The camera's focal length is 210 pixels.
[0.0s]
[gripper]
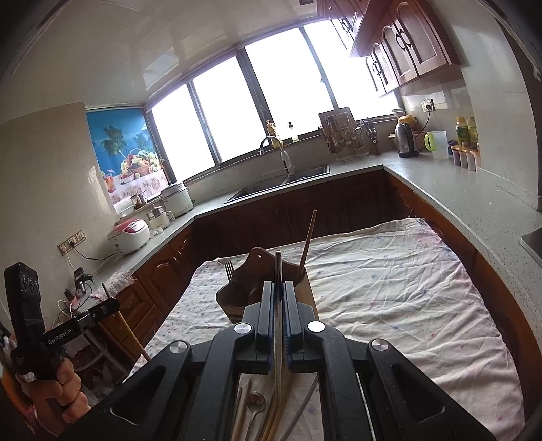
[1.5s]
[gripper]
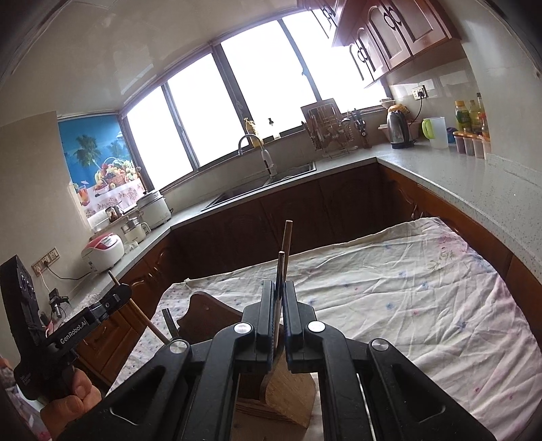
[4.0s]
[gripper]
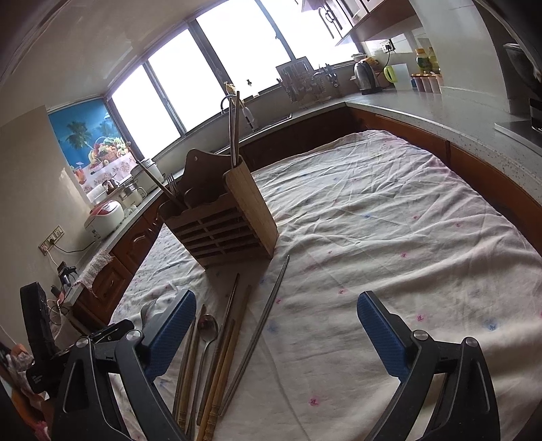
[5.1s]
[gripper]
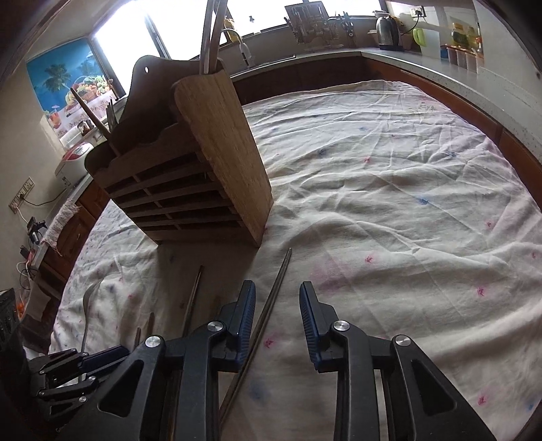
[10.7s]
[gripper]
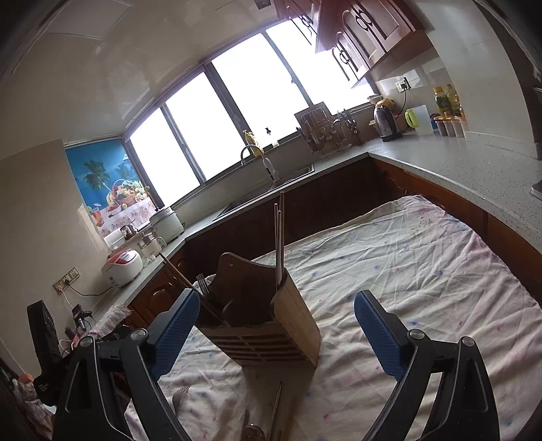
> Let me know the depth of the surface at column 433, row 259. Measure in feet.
1.0 feet
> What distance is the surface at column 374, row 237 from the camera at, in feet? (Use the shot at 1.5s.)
1.4 feet
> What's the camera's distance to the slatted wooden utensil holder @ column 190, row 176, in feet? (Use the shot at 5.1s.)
0.4 feet
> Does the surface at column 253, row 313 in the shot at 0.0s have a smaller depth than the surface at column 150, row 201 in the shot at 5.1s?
Yes
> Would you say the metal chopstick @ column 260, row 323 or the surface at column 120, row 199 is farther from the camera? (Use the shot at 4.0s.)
The surface at column 120, row 199
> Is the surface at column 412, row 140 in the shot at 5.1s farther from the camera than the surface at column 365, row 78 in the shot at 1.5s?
No
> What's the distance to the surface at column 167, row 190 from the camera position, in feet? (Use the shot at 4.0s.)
1.0 feet
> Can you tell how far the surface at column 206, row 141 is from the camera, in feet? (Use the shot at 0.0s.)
6.7 feet
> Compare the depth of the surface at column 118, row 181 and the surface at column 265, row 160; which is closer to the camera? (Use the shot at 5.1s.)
The surface at column 118, row 181
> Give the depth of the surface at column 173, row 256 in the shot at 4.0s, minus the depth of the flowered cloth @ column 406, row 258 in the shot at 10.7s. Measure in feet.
0.4 feet
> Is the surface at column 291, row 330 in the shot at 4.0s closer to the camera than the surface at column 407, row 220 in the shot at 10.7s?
Yes
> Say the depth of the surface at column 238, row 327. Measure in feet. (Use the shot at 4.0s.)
0.8 feet
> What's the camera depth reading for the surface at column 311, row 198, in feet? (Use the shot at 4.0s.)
1.3 feet
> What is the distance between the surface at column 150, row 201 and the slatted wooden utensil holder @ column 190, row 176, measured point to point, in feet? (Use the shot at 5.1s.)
0.2 feet
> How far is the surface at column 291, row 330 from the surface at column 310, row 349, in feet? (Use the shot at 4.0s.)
0.1 feet
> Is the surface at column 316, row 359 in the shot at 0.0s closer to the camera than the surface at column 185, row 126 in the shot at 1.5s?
Yes
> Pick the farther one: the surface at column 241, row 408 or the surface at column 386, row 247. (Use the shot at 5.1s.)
The surface at column 386, row 247
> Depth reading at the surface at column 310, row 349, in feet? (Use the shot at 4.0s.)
0.6 feet
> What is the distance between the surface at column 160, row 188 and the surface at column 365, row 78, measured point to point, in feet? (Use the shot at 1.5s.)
7.5 feet
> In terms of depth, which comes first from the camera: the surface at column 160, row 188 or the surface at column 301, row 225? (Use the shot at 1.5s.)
The surface at column 301, row 225
